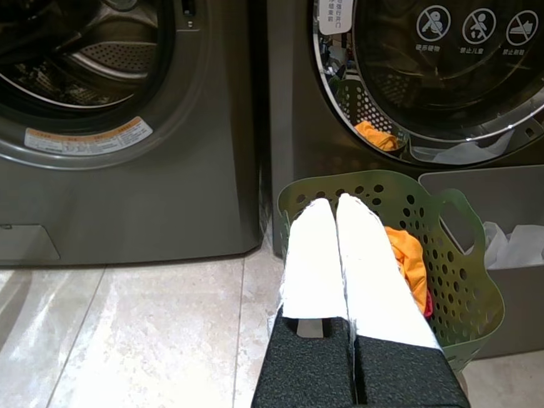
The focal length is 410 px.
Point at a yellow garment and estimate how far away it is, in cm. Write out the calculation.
Location: (384, 139)
Opposite edges: (357, 124), (397, 148)
Size in pixels = sqrt((397 - 357)^2 + (148 - 124)^2) = 47 px
Physical size ≈ 9.5 cm
Depth = focal length * physical size / size in pixels = 410 * 9.5 / 47 = 82.9 cm
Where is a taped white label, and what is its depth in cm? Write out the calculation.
Location: (103, 142)
Opposite edges: (26, 145), (152, 132)
Size in pixels = sqrt((152 - 26)^2 + (145 - 132)^2) = 127 px
Physical size ≈ 24.8 cm
Depth = focal length * physical size / size in pixels = 410 * 24.8 / 127 = 80.1 cm
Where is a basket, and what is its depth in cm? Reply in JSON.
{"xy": [470, 307], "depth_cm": 62.4}
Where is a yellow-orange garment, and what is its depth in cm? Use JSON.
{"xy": [406, 246], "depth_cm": 71.8}
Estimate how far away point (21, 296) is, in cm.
91.0
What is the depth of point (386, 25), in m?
0.657
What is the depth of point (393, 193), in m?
0.803
